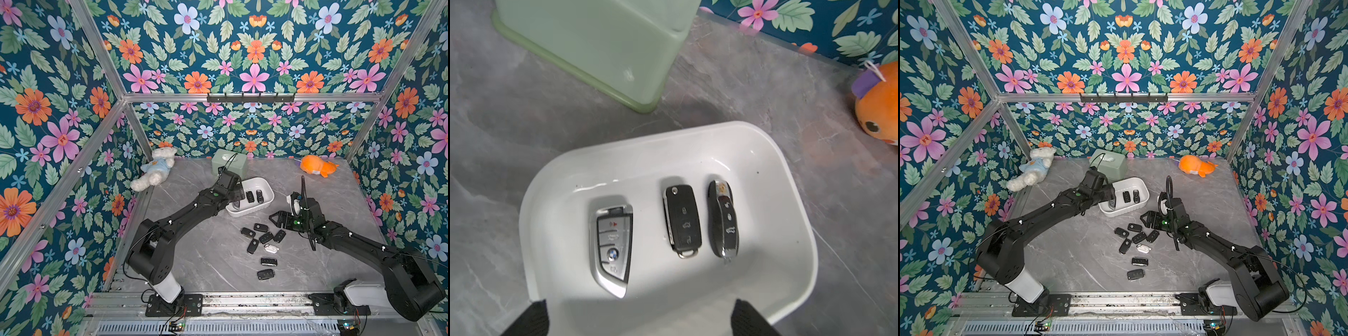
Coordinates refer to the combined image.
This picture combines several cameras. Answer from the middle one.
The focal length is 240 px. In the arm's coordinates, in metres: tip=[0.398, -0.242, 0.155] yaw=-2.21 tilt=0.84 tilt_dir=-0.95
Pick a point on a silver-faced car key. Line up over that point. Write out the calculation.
Silver-faced car key: pixel (612, 248)
Spot straight below the gripper: (598, 284)
Offset right in the image ≈ 0.009 m
Offset up in the image ≈ 0.028 m
Image right, in the arm's axes = (cos(yaw), sin(yaw)) = (cos(-2.21), sin(-2.21)) = (-0.597, -0.803)
Image up, in the arm's axes = (-sin(yaw), cos(yaw)) = (0.803, -0.597)
Move = offset right × image right + offset up × image up = 0.009 × (-0.597, -0.803) + 0.028 × (0.803, -0.597) = (0.017, -0.024) m
Target = tip + move = (0.398, -0.242) + (0.017, -0.024) = (0.415, -0.266) m
Length of the move = √(0.017² + (-0.024)²) = 0.029 m
Lined up before moving (within 0.02 m)? 0.029 ≥ 0.02, so no
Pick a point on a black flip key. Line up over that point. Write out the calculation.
Black flip key: pixel (683, 219)
Spot straight below the gripper: (598, 284)
Offset right in the image ≈ 0.078 m
Offset up in the image ≈ 0.054 m
Image right, in the arm's axes = (cos(yaw), sin(yaw)) = (cos(-2.21), sin(-2.21)) = (-0.597, -0.803)
Image up, in the arm's axes = (-sin(yaw), cos(yaw)) = (0.803, -0.597)
Move = offset right × image right + offset up × image up = 0.078 × (-0.597, -0.803) + 0.054 × (0.803, -0.597) = (-0.003, -0.095) m
Target = tip + move = (0.398, -0.242) + (-0.003, -0.095) = (0.395, -0.337) m
Length of the move = √((-0.003)² + (-0.095)²) = 0.095 m
Lined up before moving (within 0.02 m)? 0.095 ≥ 0.02, so no
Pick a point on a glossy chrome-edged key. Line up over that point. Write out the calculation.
Glossy chrome-edged key: pixel (724, 218)
Spot straight below the gripper: (598, 284)
Offset right in the image ≈ 0.124 m
Offset up in the image ≈ 0.058 m
Image right, in the arm's axes = (cos(yaw), sin(yaw)) = (cos(-2.21), sin(-2.21)) = (-0.597, -0.803)
Image up, in the arm's axes = (-sin(yaw), cos(yaw)) = (0.803, -0.597)
Move = offset right × image right + offset up × image up = 0.124 × (-0.597, -0.803) + 0.058 × (0.803, -0.597) = (-0.027, -0.134) m
Target = tip + move = (0.398, -0.242) + (-0.027, -0.134) = (0.371, -0.376) m
Length of the move = √((-0.027)² + (-0.134)²) = 0.137 m
Lined up before moving (within 0.02 m)? 0.137 ≥ 0.02, so no
